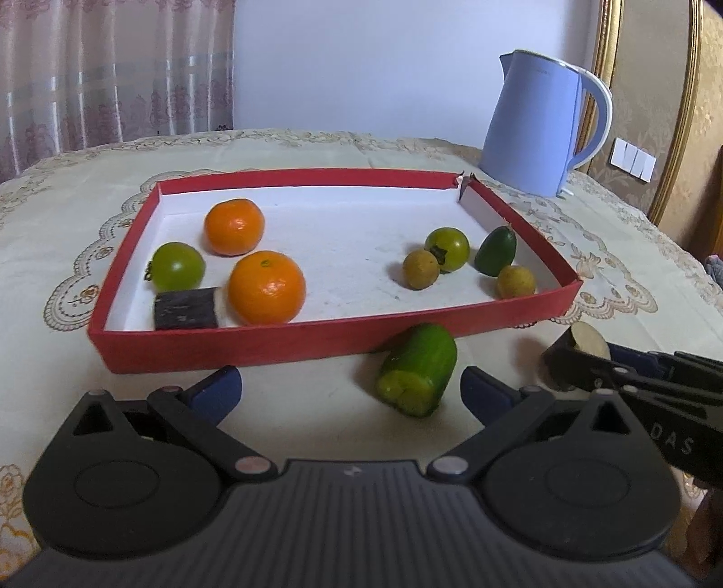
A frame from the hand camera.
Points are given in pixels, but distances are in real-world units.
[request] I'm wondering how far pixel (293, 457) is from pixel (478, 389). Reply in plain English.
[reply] Around 0.081 meters.
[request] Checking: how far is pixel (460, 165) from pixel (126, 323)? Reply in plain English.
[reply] About 0.508 meters apart.
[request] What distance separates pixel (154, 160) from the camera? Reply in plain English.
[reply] Looks like 0.401 meters.
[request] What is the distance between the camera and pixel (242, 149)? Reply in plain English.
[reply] It's 0.444 meters away.
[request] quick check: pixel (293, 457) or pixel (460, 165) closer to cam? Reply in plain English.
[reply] Pixel (293, 457) is closer to the camera.
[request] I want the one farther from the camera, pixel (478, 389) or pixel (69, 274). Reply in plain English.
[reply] Pixel (69, 274) is further.
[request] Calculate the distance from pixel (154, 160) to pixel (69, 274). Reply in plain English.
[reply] Looks like 0.273 meters.
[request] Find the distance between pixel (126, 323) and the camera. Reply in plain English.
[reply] Close to 0.169 meters.
